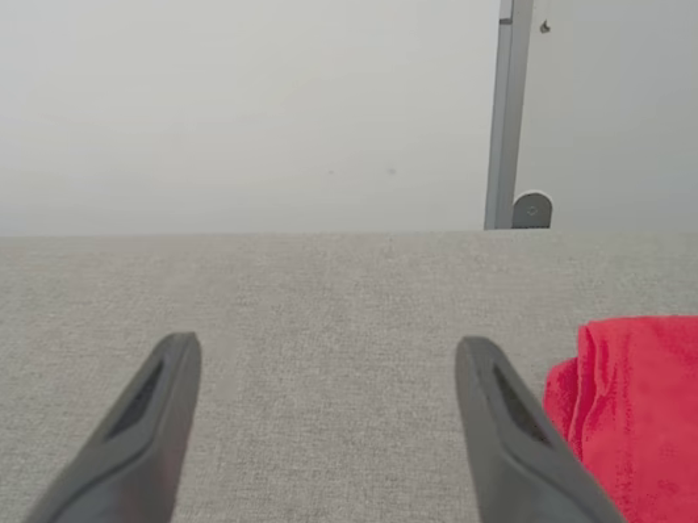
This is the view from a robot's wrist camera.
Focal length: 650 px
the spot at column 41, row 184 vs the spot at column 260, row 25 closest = spot at column 260, row 25
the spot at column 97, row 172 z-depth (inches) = 28.2
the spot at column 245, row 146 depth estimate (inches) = 27.1
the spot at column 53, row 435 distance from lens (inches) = 12.2
